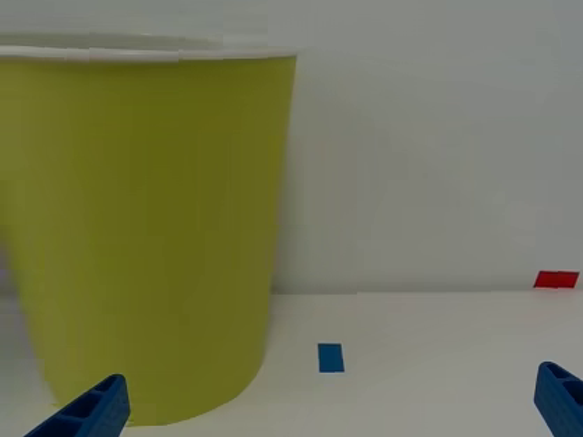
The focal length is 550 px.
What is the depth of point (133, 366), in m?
0.323
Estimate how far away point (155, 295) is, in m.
0.306
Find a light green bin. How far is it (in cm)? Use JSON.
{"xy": [147, 225], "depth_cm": 28.5}
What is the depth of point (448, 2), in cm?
43.3
